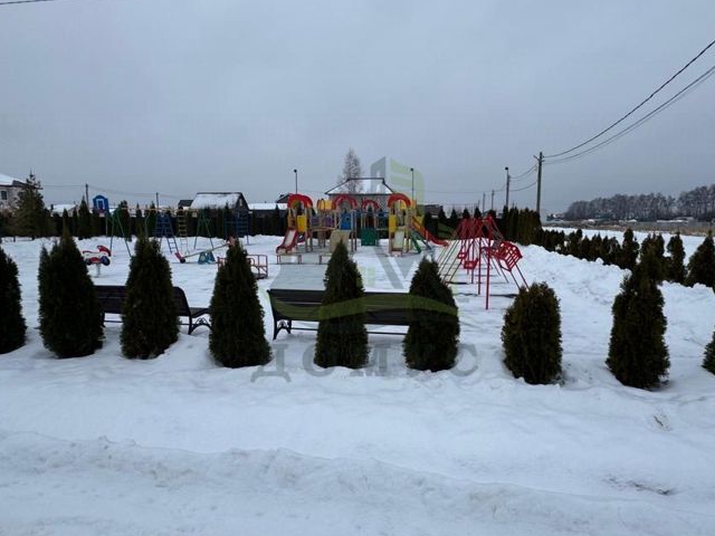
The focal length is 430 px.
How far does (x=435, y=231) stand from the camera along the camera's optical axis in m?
33.8

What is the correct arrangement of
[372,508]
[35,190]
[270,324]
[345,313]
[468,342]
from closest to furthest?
1. [372,508]
2. [345,313]
3. [468,342]
4. [270,324]
5. [35,190]

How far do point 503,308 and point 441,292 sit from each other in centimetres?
412

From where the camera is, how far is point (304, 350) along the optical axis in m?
5.26

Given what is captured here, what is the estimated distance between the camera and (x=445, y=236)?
102 ft

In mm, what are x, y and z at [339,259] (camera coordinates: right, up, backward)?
(-188, 87, -4802)

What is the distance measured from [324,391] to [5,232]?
36715mm

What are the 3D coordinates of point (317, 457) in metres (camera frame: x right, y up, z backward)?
(-0.26, -1.28, -2.86)

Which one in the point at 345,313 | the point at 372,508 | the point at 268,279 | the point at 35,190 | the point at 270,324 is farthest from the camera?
the point at 35,190

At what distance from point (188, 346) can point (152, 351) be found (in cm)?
38

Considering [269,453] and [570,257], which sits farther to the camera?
[570,257]

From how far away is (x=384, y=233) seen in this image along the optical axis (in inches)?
1343

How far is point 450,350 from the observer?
445 centimetres

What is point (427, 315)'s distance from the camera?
447 centimetres

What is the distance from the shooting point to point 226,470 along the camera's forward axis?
9.11 ft

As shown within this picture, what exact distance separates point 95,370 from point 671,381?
236 inches

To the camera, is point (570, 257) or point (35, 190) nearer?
point (570, 257)

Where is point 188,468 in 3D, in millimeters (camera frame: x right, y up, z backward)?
(-1090, -1310, -2808)

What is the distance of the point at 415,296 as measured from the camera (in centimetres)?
456

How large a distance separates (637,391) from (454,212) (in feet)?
120

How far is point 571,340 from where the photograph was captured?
19.2 ft

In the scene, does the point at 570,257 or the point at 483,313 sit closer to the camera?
the point at 483,313

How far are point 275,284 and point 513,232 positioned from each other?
1827 centimetres
